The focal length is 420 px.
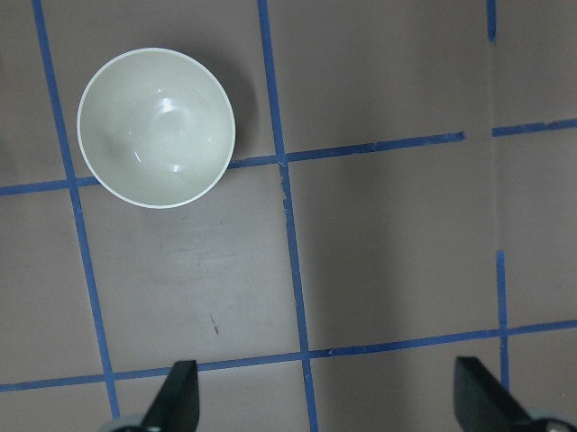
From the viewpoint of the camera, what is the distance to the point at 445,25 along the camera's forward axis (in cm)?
44.9

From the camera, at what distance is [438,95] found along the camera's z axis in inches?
18.13

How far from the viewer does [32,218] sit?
48.0 centimetres

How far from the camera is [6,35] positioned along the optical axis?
450 mm

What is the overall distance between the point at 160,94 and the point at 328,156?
197 mm

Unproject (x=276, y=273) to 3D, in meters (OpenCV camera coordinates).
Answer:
(-0.019, 0.068, 0.491)

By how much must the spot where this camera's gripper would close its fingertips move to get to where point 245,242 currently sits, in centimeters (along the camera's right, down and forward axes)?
(-6.6, -2.7, 32.5)

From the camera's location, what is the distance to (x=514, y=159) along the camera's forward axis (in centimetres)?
47.1

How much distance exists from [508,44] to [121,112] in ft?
1.396

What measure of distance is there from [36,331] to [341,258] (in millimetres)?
375

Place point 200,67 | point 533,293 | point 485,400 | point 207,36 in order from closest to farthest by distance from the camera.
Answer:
point 485,400 → point 200,67 → point 207,36 → point 533,293

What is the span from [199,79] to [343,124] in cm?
16.2

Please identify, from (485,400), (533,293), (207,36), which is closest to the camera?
(485,400)

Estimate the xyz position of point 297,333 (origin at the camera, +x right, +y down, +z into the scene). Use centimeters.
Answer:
(0.7, 14.2, 50.2)

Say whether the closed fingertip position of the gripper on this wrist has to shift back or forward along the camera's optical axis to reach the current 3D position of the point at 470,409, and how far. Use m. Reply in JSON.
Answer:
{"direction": "back", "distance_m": 0.029}

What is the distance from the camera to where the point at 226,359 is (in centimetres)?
50.6

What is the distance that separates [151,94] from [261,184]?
0.153 metres

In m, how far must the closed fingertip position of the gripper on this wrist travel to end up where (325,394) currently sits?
0.390

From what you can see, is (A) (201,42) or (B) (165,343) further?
(B) (165,343)

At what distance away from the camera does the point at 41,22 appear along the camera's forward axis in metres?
0.448

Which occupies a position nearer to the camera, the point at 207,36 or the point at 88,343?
the point at 207,36

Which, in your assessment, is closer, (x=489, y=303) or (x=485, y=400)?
(x=485, y=400)

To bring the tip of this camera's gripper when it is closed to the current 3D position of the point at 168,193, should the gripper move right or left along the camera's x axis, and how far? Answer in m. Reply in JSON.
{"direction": "left", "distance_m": 0.151}

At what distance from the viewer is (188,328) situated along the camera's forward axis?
50.0 cm

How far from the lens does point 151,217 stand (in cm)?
48.2

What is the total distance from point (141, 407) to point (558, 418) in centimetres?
51.6

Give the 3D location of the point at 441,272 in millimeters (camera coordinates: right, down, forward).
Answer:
(175, 67, 491)
